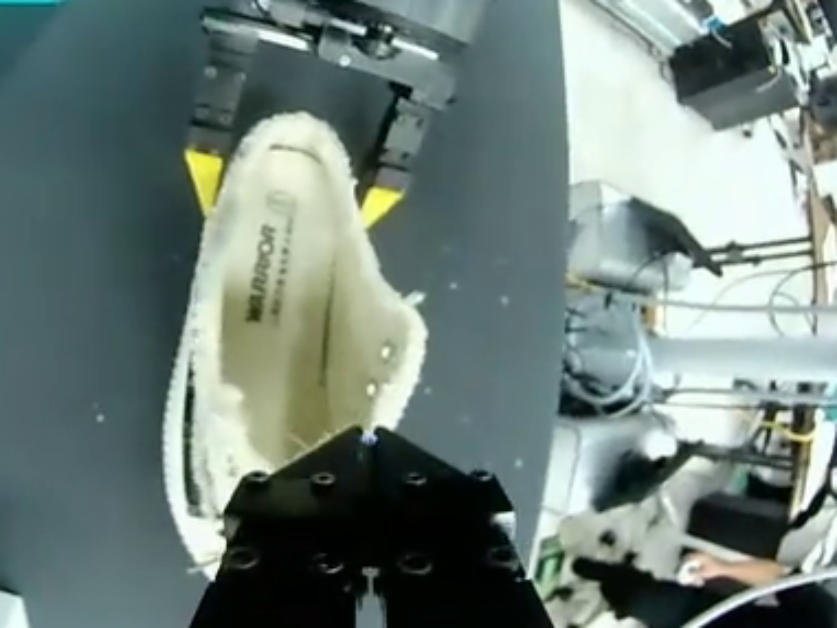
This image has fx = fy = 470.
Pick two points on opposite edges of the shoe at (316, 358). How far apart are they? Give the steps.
Real span ≈ 10.0 cm
Edges: (184, 329), (416, 380)
Apparent span = √((416 - 184)² + (380 - 329)²) = 238 px
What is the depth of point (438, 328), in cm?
30.6
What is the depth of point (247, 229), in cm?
23.5
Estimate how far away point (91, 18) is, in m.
0.231
